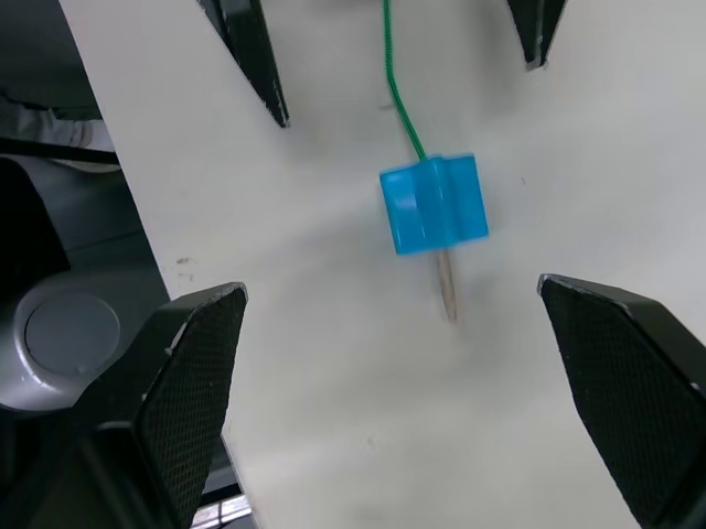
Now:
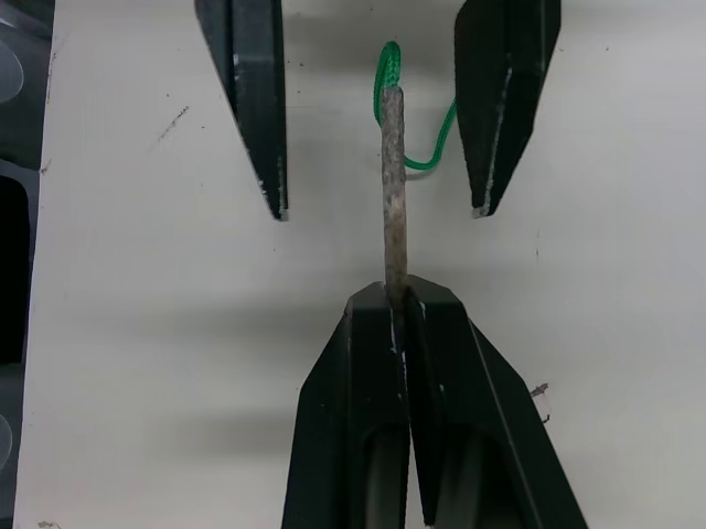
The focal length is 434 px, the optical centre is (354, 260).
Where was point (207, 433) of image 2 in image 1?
[276, 162]
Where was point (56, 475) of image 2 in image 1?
[173, 230]
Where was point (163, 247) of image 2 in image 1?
[183, 31]
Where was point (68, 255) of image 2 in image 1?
[109, 64]
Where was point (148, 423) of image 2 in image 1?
[226, 170]
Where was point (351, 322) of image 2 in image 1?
on the gripper
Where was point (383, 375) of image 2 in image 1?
on the gripper
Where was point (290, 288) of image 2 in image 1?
[299, 28]
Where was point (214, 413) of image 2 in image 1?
[275, 145]
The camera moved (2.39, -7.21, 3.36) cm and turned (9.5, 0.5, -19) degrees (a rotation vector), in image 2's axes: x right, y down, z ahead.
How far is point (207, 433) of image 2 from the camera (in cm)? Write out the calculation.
In image 1: (276, 162)
Lens distortion: small
Corrected for the turn = (276, 162) rotated by (-9.5, -0.5, 19) degrees = (298, 214)
Disparity in y = 214 − 433 = -219 px
Pixels from centre = 214 − 260 = -46 px
Depth = (focal length × move down − pixels from centre × move ahead) / disparity = (434 × (-7.21) − (-46) × 3.36) / (-219) = (-3129.14 − (-154.56)) / (-219) = -2974.58 / (-219) = 13.6 cm
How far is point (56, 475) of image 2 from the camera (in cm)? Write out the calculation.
In image 1: (173, 230)
Lens distortion: small
Corrected for the turn = (173, 230) rotated by (-9.5, -0.5, 19) degrees = (178, 243)
Disparity in y = 243 − 475 = -232 px
Pixels from centre = 243 − 260 = -17 px
Depth = (focal length × move down − pixels from centre × move ahead) / disparity = (434 × (-7.21) − (-17) × 3.36) / (-232) = (-3129.14 − (-57.12)) / (-232) = -3072.02 / (-232) = 13.2 cm
